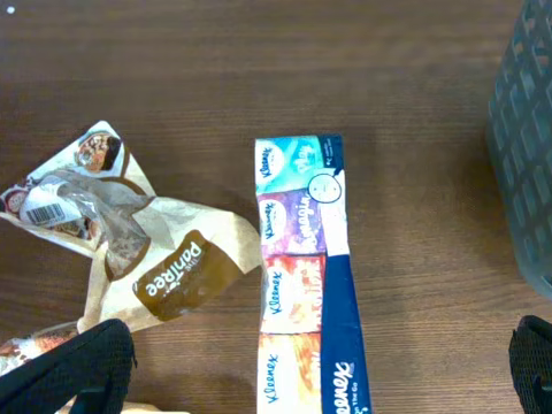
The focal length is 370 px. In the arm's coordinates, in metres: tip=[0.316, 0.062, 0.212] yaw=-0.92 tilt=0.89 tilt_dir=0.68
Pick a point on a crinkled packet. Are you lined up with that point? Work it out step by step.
Crinkled packet: at (173, 247)
Spot straight below the gripper: (336, 364)
Offset right in the image ~ -0.128 m
Offset up in the image ~ 0.084 m
Image right, in the arm's axes = (cos(yaw), sin(yaw)) = (cos(-0.92), sin(-0.92)) = (0.606, -0.796)
Image up, in the arm's axes = (-sin(yaw), cos(yaw)) = (0.796, 0.606)
Move = offset right * image right + offset up * image up = -0.128 * (0.606, -0.796) + 0.084 * (0.796, 0.606) = (-0.011, 0.153) m
Goal = tip + move = (0.316, 0.062) + (-0.011, 0.153) = (0.305, 0.215) m
Distance to move = sqrt((-0.011)**2 + 0.153**2) = 0.153 m
Lined up (within 0.02 m)? 0.153 >= 0.02, so no
